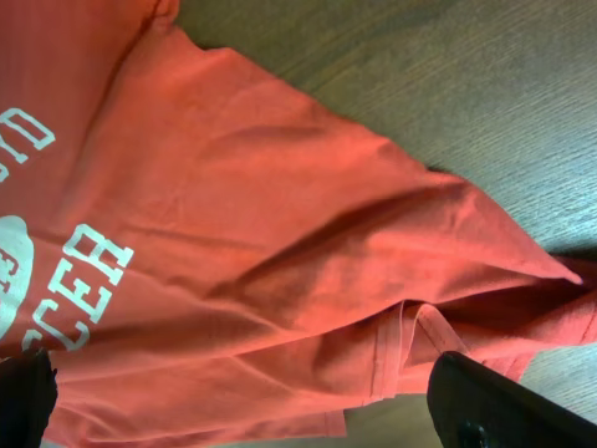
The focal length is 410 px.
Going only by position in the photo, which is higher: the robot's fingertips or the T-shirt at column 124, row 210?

The T-shirt at column 124, row 210 is higher in the photo.

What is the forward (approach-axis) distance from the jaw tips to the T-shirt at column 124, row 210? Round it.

About 0.20 m, forward only.

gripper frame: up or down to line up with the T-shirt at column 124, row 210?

It's down in the gripper's frame.

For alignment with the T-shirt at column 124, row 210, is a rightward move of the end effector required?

Nope.

